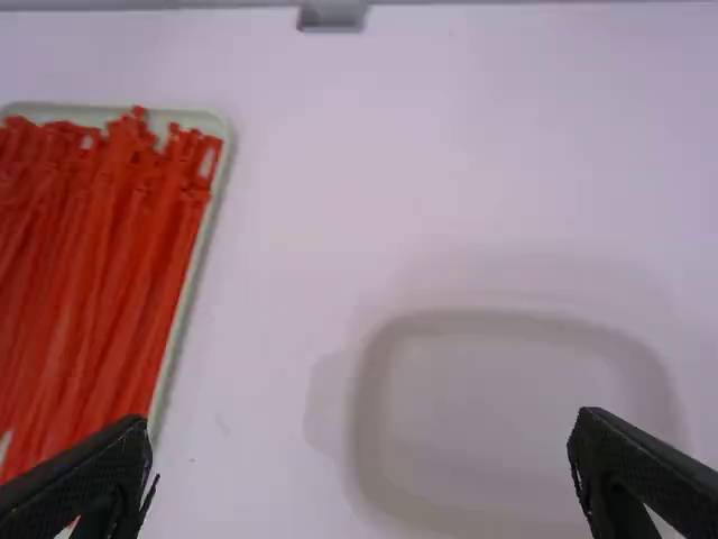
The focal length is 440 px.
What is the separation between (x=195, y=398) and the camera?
32.8 centimetres

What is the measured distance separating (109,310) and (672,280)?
1.369 feet

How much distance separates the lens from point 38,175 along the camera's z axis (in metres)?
0.398

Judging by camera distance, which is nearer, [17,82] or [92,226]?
[92,226]

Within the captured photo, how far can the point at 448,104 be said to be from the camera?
14.16 inches

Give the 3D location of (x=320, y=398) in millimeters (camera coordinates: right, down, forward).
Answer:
(-28, 87, 312)

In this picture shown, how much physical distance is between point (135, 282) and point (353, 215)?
0.185 meters

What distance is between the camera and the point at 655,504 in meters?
0.070

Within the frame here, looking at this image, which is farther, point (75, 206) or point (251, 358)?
point (75, 206)

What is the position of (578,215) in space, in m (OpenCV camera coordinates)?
(0.158, -0.043, 0.317)

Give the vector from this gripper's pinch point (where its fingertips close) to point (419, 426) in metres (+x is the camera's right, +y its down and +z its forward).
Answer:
(0.039, 0.067, 0.200)

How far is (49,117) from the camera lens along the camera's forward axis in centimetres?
42.7

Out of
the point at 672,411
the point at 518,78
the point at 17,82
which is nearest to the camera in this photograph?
the point at 672,411

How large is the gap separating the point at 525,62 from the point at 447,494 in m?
0.335

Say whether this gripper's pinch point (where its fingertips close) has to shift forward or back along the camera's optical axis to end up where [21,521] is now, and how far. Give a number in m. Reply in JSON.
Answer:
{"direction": "back", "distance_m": 0.034}

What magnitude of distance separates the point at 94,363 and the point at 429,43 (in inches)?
15.05

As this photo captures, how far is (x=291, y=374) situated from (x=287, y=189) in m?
0.149

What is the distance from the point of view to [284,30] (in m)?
0.410

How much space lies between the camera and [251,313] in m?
0.338

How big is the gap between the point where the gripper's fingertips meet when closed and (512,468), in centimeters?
22.5

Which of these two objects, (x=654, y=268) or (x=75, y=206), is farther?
(x=75, y=206)

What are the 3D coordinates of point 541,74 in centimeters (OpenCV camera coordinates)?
(14.6, -16.2, 35.3)

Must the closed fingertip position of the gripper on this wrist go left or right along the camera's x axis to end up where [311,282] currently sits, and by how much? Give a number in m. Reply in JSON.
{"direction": "left", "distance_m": 0.038}

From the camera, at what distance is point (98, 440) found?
7.9 centimetres

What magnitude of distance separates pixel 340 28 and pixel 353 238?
0.207 meters

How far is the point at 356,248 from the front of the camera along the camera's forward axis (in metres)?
0.338

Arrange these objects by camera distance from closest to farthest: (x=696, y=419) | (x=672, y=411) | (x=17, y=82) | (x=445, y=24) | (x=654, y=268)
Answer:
(x=672, y=411), (x=696, y=419), (x=654, y=268), (x=445, y=24), (x=17, y=82)
